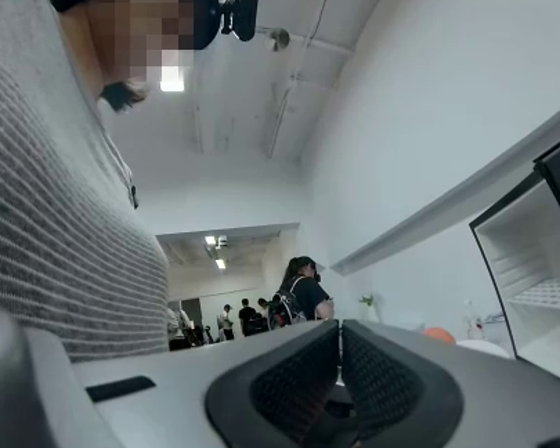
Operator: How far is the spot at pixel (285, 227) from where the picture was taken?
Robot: Around 276.7 cm.
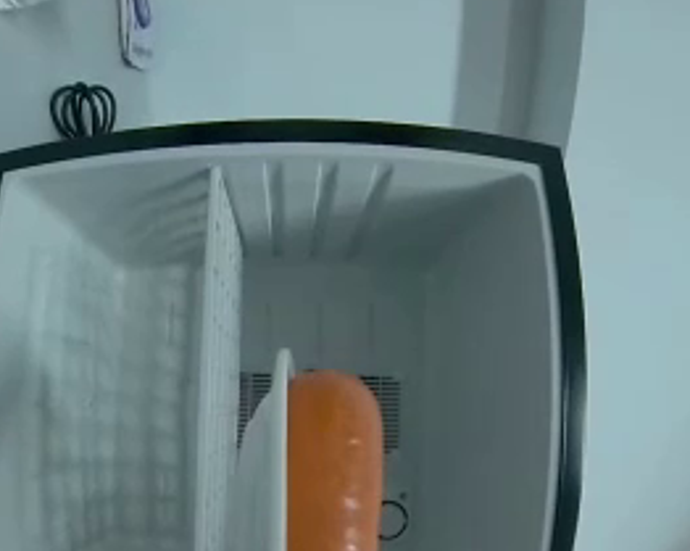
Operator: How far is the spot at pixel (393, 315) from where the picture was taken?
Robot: Around 49.0 cm.
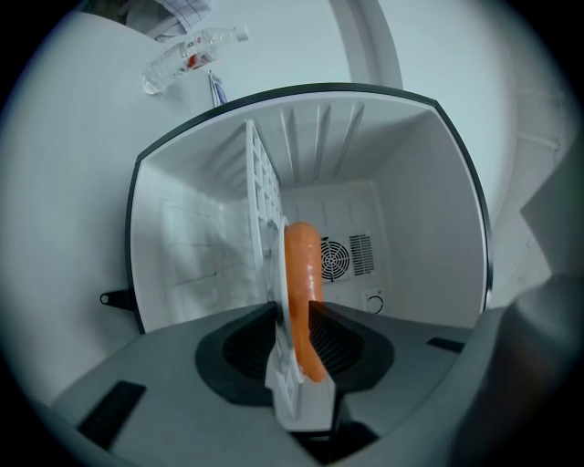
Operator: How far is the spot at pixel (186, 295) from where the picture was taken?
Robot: Around 17.7 cm.
